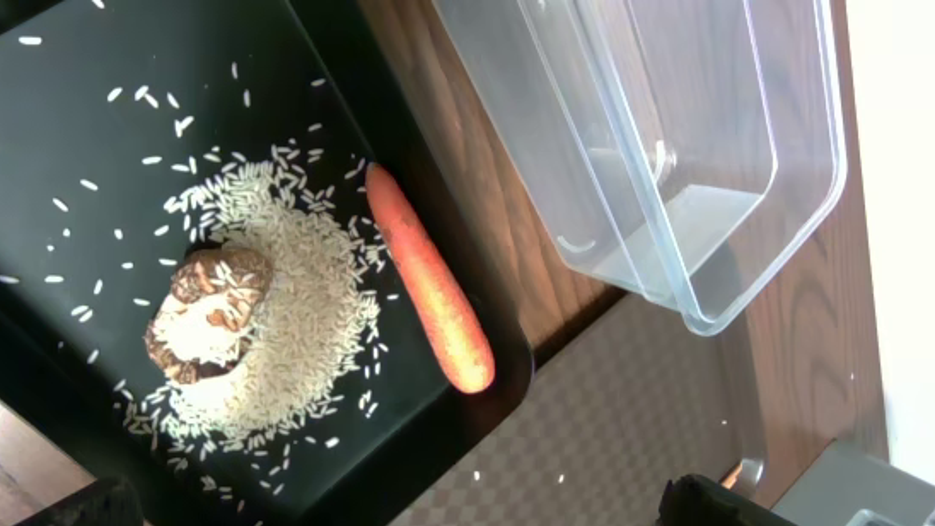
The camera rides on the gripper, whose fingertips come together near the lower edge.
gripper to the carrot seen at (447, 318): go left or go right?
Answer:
right
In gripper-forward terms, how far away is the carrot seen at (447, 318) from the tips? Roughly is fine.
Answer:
7 inches
